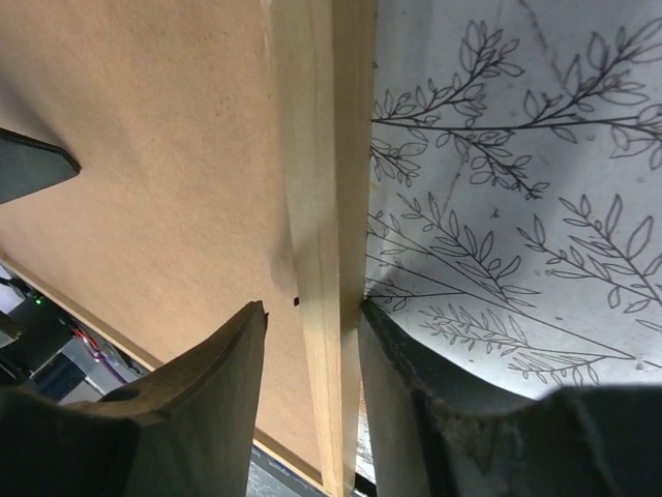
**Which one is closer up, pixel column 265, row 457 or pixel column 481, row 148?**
pixel column 481, row 148

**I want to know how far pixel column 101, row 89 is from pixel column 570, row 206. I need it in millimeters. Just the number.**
135

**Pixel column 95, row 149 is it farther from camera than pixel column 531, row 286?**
Yes

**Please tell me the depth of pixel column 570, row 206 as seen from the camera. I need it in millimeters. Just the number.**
87

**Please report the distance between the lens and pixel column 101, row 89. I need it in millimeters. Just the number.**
138

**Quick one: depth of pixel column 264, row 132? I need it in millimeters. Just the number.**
109

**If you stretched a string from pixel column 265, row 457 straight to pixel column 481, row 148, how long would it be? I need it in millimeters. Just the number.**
358

